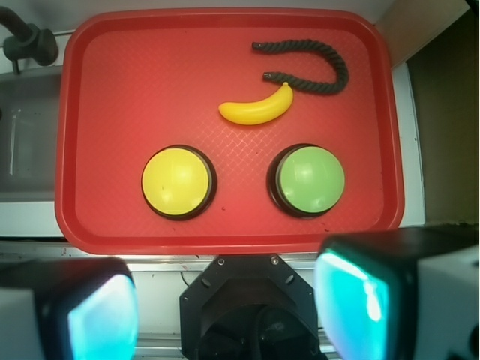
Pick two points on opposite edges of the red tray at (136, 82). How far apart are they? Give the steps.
Actual span ≈ 41.4 cm
Edges: (58, 132), (397, 132)
Span in the image = 397 − 58 = 339 px
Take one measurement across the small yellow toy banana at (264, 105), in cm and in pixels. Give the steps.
Actual span ≈ 8.5 cm
Edges: (226, 119), (293, 96)
Span in the image = √((293 − 226)² + (119 − 96)²) = 71 px
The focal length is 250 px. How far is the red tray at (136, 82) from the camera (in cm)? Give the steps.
Depth = focal length × actual span ÷ span in the image = 250 × 41.4 ÷ 339 = 30.5 cm
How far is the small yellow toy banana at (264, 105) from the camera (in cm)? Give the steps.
Depth = focal length × actual span ÷ span in the image = 250 × 8.5 ÷ 71 = 29.9 cm
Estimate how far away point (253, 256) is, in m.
0.277
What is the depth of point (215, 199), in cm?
29.5
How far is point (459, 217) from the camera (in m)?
0.257
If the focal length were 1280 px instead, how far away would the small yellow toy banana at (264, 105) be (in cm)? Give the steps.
Depth = focal length × actual span ÷ span in the image = 1280 × 8.5 ÷ 71 = 153.2 cm
